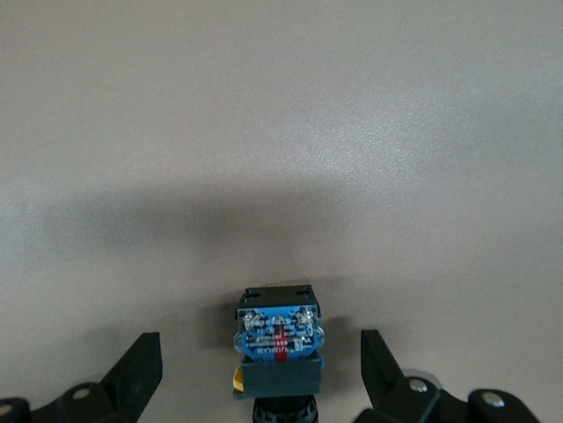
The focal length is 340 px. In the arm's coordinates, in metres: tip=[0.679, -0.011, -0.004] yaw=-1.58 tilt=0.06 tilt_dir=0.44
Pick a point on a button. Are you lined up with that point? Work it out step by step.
Button: pixel (277, 339)
Spot straight below the gripper: (261, 337)
Error right in the image ≈ 0.009 m
Error up in the image ≈ 0.009 m
Image right, in the arm's axes = (cos(yaw), sin(yaw)) = (cos(-1.58), sin(-1.58)) = (-0.009, -1.000)
Image up, in the arm's axes = (-sin(yaw), cos(yaw)) = (1.000, -0.009)
Move = error right × image right + error up × image up = 0.009 × (-0.009, -1.000) + 0.009 × (1.000, -0.009) = (0.009, -0.009) m
New position = tip + move = (0.679, -0.011) + (0.009, -0.009) = (0.688, -0.020) m
Distance to move = √(0.009² + (-0.009)²) = 0.013 m
Lined up (within 0.02 m)? 0.013 < 0.02, so yes
